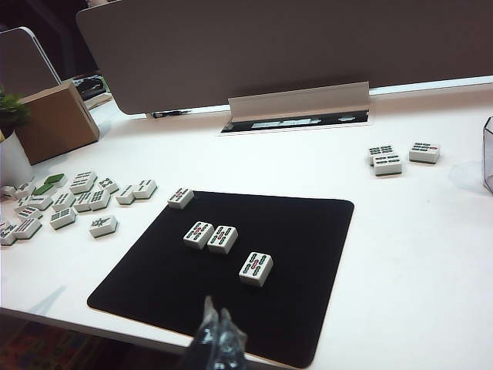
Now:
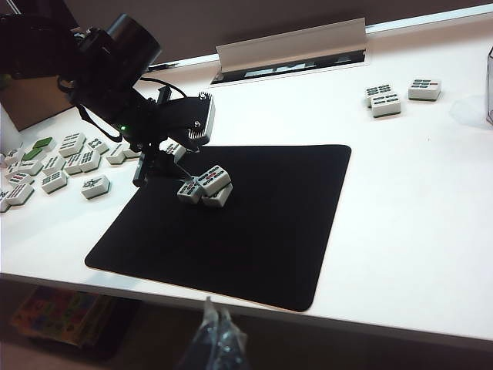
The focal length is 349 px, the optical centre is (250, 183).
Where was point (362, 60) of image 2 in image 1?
[365, 120]
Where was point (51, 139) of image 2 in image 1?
[62, 175]
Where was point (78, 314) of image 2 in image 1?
[67, 354]
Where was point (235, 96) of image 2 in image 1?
[243, 146]
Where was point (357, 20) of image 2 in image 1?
[361, 83]
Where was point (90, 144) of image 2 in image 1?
[101, 183]
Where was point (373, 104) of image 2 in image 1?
[376, 163]
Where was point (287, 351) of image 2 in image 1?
out of view
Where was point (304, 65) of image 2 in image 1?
[310, 121]
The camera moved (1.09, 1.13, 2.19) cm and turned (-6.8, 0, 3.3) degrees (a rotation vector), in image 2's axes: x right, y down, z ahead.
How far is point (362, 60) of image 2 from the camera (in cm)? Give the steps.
Same point in image 1: (365, 120)
Lens distortion: small
Without the rotation = (365, 120) rotated by (6.8, 0, -3.3) degrees = (363, 69)
Disparity in y = 69 - 60 = 9 px, too small to triangulate
Depth ≈ 75.4 cm
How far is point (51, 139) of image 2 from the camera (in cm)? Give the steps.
Same point in image 1: (62, 175)
Lens distortion: small
Without the rotation = (62, 175) rotated by (6.8, 0, -3.3) degrees = (59, 144)
Disparity in x = 59 - 51 = 8 px, too small to triangulate
Depth ≈ 89.1 cm
